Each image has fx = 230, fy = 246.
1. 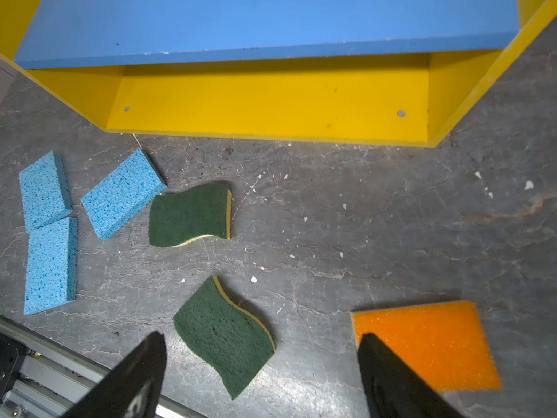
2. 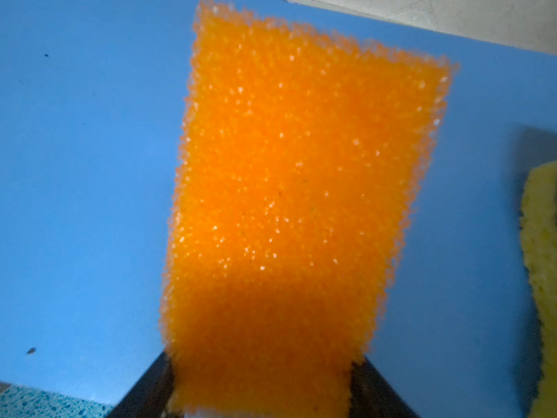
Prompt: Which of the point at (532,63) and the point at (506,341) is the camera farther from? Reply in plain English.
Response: The point at (532,63) sits farther back.

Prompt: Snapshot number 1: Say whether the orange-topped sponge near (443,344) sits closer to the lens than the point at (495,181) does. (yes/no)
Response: yes

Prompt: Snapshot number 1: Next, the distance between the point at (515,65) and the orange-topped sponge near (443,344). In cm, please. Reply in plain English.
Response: The distance is about 33.0 centimeters.

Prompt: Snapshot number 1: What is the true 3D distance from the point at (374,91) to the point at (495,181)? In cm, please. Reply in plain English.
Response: roughly 17.2 centimeters

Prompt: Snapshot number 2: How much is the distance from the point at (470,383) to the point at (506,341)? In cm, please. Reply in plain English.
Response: 2.5 centimeters

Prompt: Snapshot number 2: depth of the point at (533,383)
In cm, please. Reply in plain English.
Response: Its depth is about 10.9 centimeters.

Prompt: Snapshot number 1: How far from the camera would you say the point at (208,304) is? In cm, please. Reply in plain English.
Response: About 27.4 centimeters.

